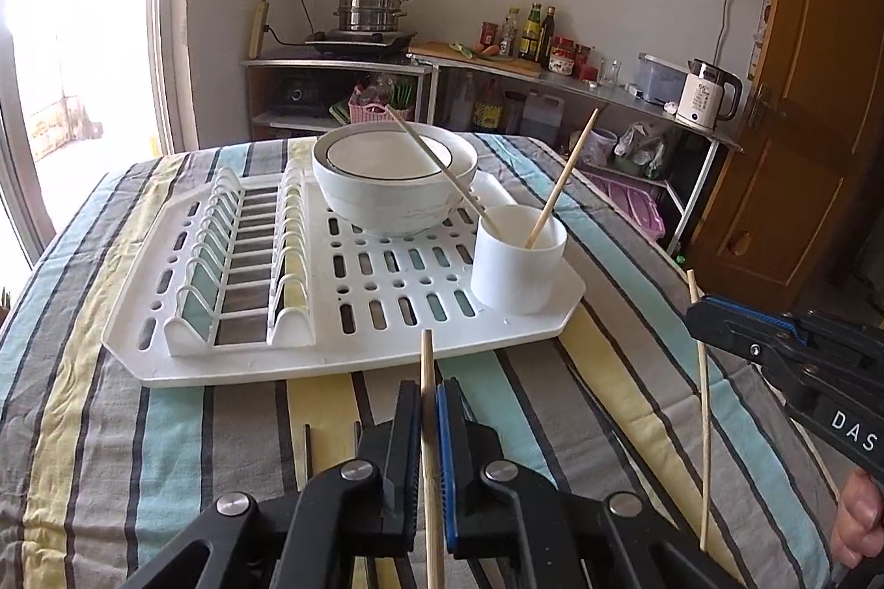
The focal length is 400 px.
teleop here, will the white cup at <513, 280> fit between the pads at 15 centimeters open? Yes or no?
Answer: Yes
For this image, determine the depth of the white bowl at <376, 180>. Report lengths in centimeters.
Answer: It's roughly 31.2 centimeters from the lens.
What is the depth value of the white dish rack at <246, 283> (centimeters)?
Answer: Estimated at 30.5 centimeters.
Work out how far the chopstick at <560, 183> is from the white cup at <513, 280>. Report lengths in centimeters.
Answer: About 9.3 centimeters apart.
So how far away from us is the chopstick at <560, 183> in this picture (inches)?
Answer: About 12.0 inches from the camera.
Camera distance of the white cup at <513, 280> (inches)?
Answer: Roughly 11.2 inches.
